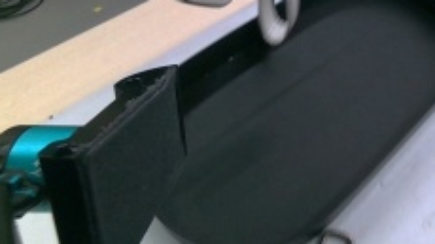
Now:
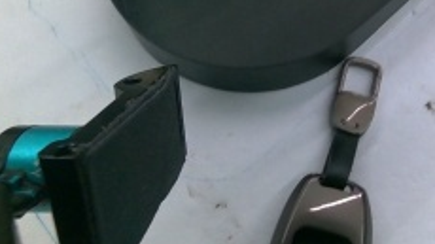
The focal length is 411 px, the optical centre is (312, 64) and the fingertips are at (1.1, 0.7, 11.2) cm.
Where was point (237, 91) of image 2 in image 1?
out of view
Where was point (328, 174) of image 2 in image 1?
out of view
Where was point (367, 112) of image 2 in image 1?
out of view
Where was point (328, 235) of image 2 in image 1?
out of view
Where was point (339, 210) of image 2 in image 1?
out of view
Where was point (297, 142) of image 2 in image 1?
out of view
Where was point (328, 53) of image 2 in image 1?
[308, 233]
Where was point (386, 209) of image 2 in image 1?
out of view
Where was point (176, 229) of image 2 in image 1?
out of view
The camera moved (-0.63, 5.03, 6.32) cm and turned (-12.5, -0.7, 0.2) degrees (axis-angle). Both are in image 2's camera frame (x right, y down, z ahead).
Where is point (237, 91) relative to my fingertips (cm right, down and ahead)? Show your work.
Match in image 1: out of view, so can't triangulate
Estimated depth ~ 20.6 cm
Right of the camera = (x - centre x) * depth / focal length = (237 - 312) * 20.6 / 411 = -3.8 cm
Down from the camera = (y - centre y) * depth / focal length = (91 - 64) * 20.6 / 411 = 1.4 cm
From the fingertips = (right, down, depth) - fingertips = (-3.8, 1.4, 20.6) - (1.1, 0.7, 11.2) = (-4.9, 0.7, 9.4) cm
Between the fingers? no
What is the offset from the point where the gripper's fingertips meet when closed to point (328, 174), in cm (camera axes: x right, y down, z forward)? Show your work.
Match in image 1: out of view, so can't triangulate
Estimated depth ~ 17.7 cm
Right of the camera = (x - centre x) * depth / focal length = (328 - 312) * 17.7 / 411 = 0.7 cm
Down from the camera = (y - centre y) * depth / focal length = (174 - 64) * 17.7 / 411 = 4.7 cm
From the fingertips = (right, down, depth) - fingertips = (0.7, 4.7, 17.7) - (1.1, 0.7, 11.2) = (-0.4, 4.0, 6.5) cm
Between the fingers? no
